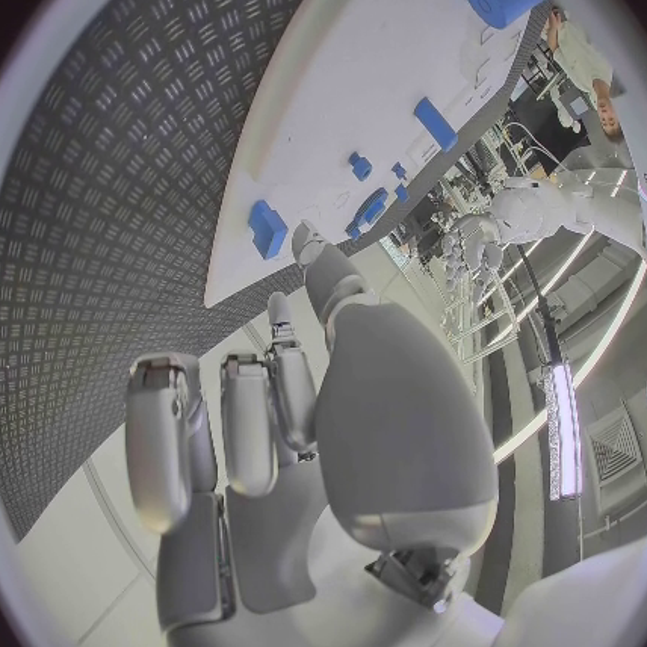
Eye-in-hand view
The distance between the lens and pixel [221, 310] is 8.3 inches.
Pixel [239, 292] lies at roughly 8.5 inches from the camera.
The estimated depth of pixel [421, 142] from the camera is 8.1 inches.
